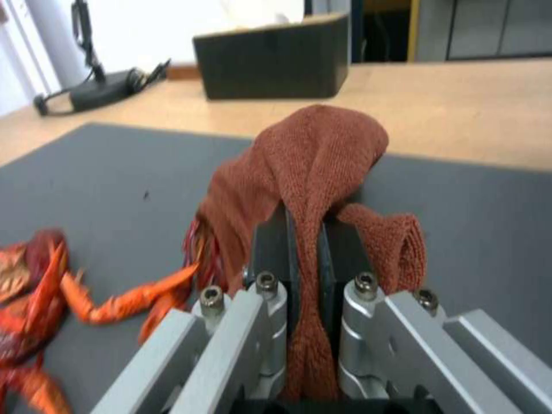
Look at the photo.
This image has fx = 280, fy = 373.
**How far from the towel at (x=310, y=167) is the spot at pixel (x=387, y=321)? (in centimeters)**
7.4 cm

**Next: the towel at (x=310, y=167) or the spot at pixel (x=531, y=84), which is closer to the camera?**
The towel at (x=310, y=167)

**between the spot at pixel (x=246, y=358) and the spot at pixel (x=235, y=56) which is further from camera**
The spot at pixel (x=235, y=56)

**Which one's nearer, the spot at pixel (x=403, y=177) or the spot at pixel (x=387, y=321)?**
The spot at pixel (x=387, y=321)

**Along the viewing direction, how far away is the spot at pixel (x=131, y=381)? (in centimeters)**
6.3 cm

